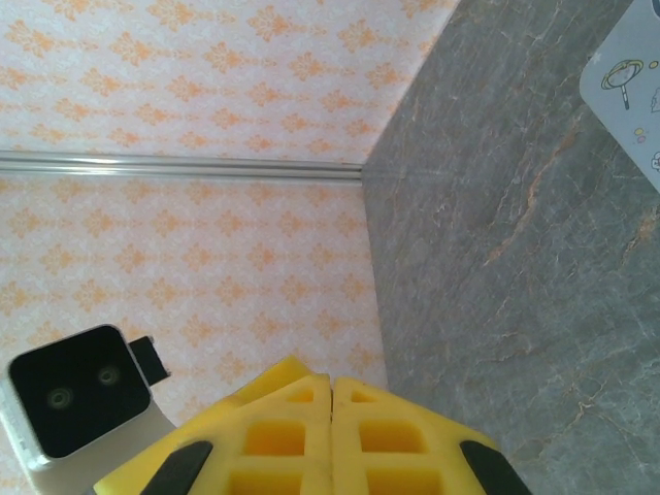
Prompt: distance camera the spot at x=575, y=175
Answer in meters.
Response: 0.325 meters

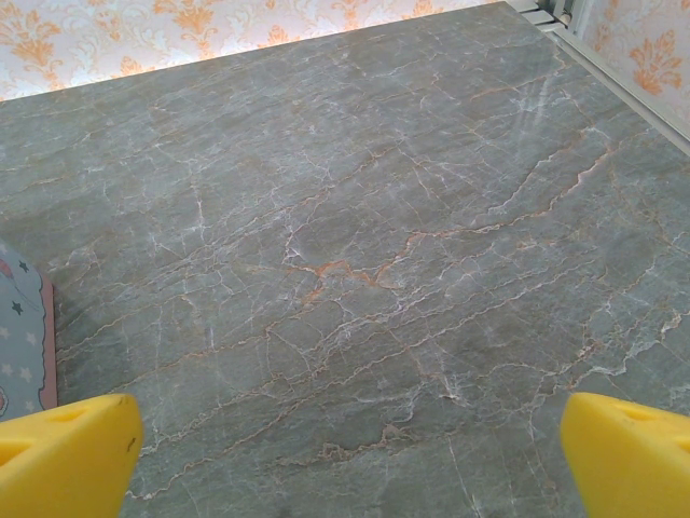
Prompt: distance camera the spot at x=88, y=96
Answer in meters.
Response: 0.351 meters

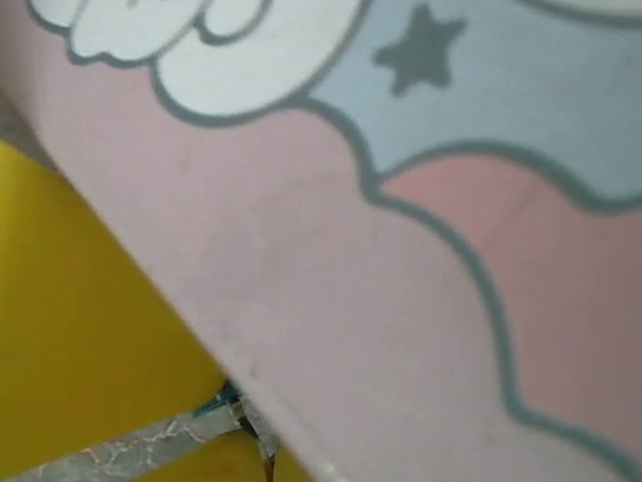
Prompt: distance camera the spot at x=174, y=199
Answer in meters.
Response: 0.063 meters

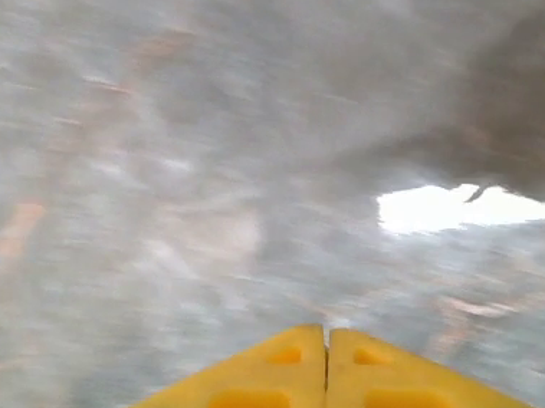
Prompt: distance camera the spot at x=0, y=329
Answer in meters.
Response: 0.297 meters

